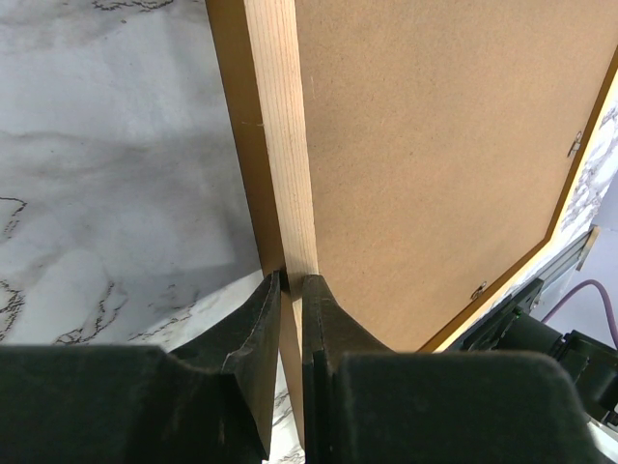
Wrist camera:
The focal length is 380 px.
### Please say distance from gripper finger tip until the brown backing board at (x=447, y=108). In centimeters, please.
Estimated at 11.0 cm.

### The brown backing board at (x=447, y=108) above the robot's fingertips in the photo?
Yes.

